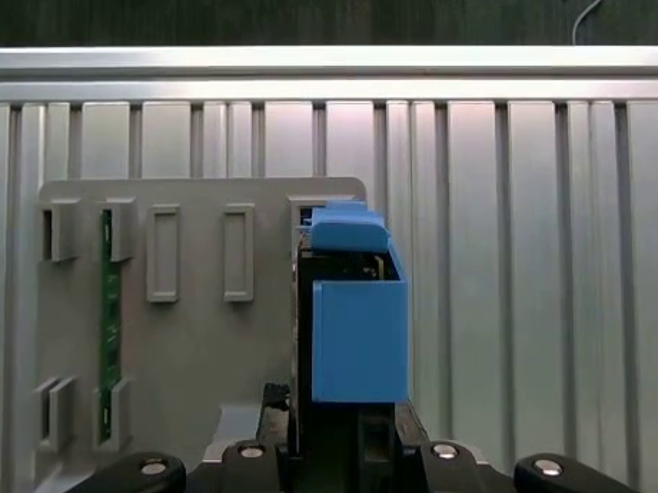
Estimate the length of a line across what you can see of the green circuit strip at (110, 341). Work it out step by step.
Actual size ≈ 13.3 cm
Endpoints: (110, 212), (110, 437)
Apparent size = 437 − 212 = 225 px
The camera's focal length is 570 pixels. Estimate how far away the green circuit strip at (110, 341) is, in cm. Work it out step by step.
Depth = focal length × actual size ÷ apparent size = 570 × 13.3 ÷ 225 = 33.7 cm
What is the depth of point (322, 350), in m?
0.12
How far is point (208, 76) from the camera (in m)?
0.37
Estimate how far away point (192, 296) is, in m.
0.35
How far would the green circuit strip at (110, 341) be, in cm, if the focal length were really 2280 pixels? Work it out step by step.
Depth = focal length × actual size ÷ apparent size = 2280 × 13.3 ÷ 225 = 134.8 cm
